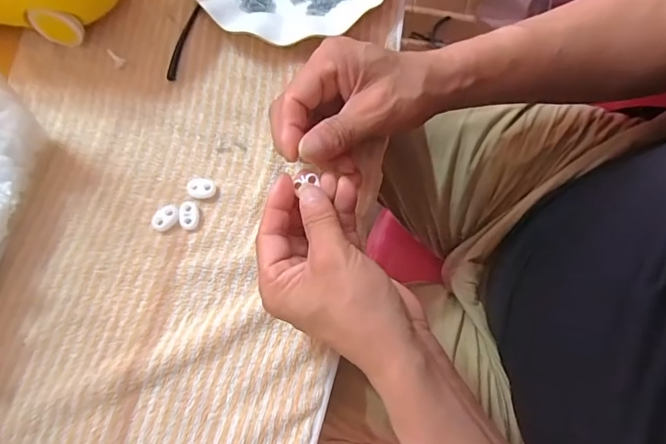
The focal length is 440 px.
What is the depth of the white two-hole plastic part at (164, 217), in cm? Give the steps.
Endpoints: (165, 205), (165, 233)
Real size ≈ 2.2 cm
Size in pixels = 233 - 205 = 28 px
Depth = focal length · real size / size in pixels = 440 · 2.2 / 28 = 34.6 cm
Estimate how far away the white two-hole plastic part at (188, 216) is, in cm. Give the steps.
Endpoints: (189, 200), (189, 232)
Real size ≈ 2.5 cm
Size in pixels = 232 - 200 = 32 px
Depth = focal length · real size / size in pixels = 440 · 2.5 / 32 = 34.4 cm
